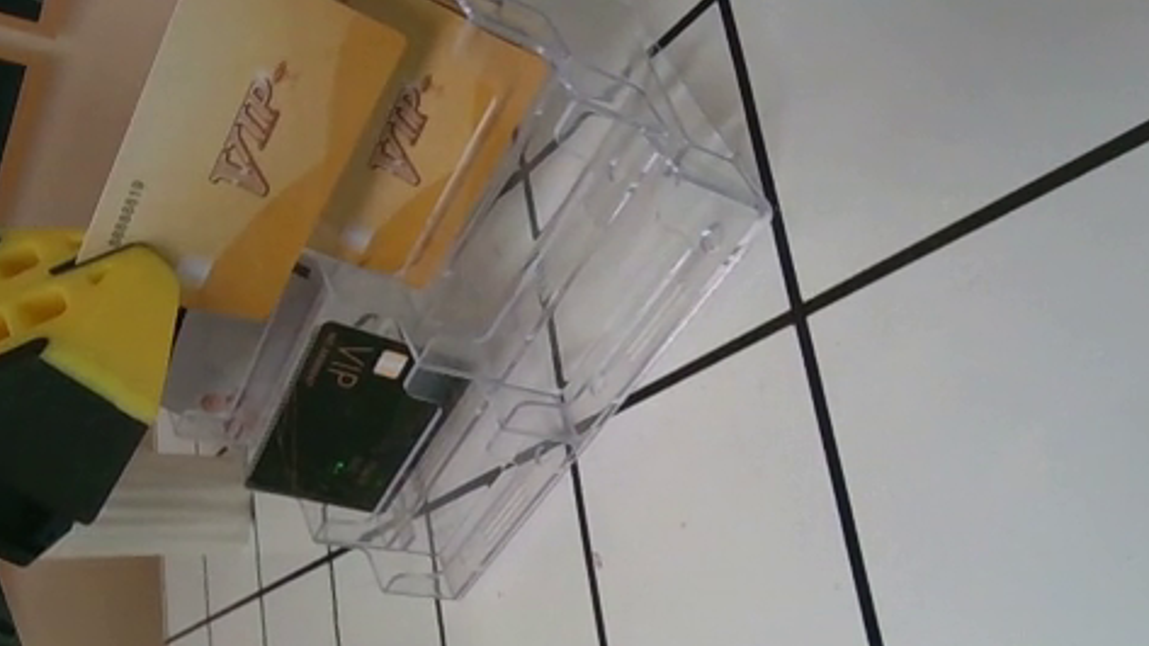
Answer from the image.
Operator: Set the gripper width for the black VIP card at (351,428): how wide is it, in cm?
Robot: My estimate is 4.6 centimeters.
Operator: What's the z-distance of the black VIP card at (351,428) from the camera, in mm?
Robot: Roughly 333 millimeters from the viewpoint.
